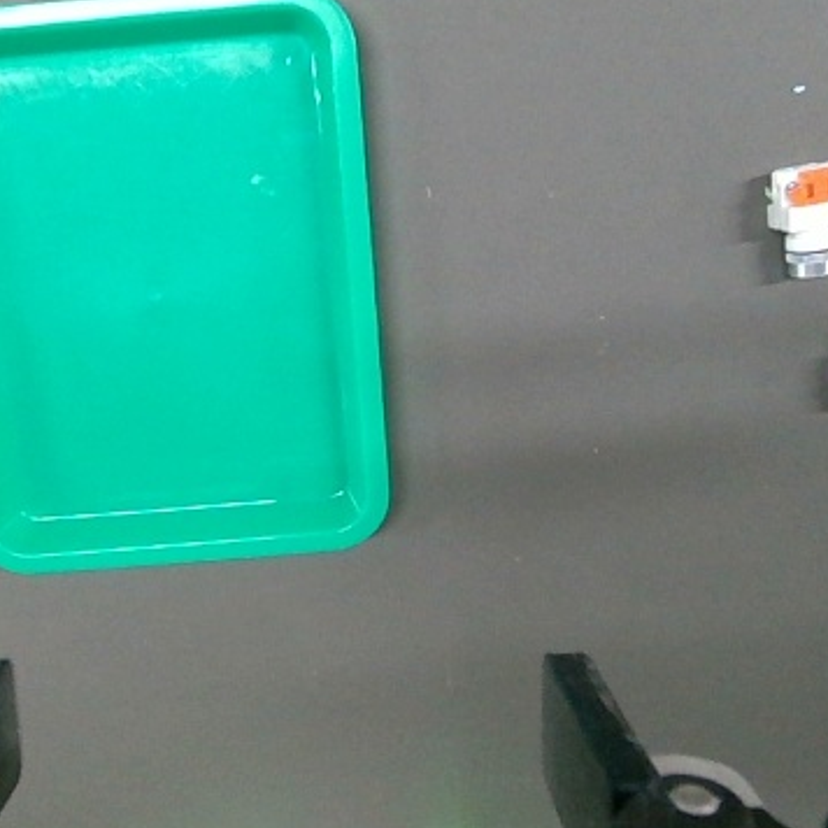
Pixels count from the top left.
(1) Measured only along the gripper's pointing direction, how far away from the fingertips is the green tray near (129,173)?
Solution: 0.375 metres in the pointing direction.
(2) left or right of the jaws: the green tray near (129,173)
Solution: Left for the green tray near (129,173).
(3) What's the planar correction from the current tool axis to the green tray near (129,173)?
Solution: It's 0.113 metres to the left and 0.148 metres up.
